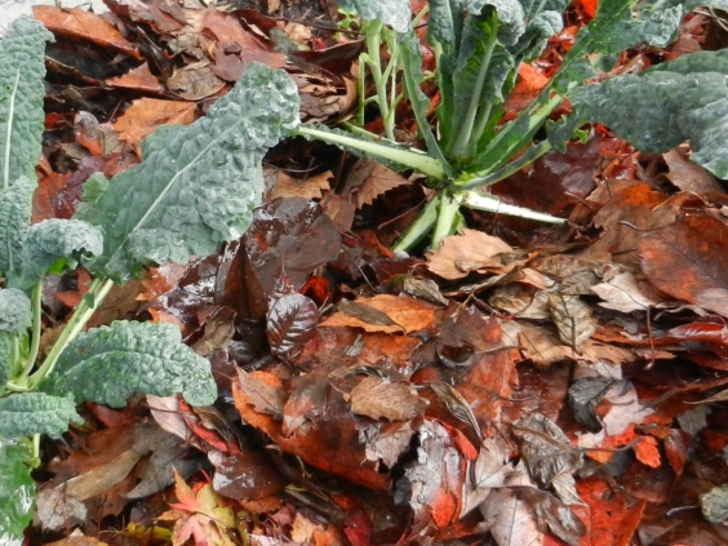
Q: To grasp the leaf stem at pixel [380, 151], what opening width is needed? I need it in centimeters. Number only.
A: 1.0
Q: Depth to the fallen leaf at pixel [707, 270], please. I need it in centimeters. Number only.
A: 66.2
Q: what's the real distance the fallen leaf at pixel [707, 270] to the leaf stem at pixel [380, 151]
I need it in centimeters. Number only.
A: 25.0
